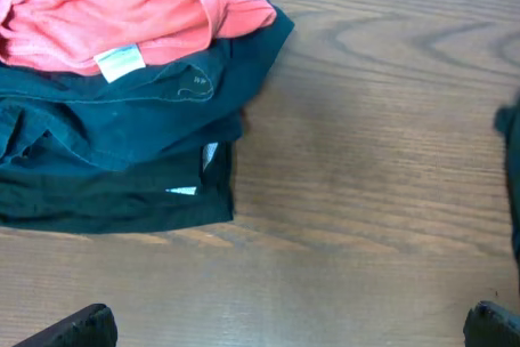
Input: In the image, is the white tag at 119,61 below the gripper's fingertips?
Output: no
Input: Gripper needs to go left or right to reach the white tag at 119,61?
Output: left
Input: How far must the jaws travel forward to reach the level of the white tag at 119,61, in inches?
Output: 9 inches
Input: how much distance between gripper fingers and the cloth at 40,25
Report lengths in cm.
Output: 32 centimetres
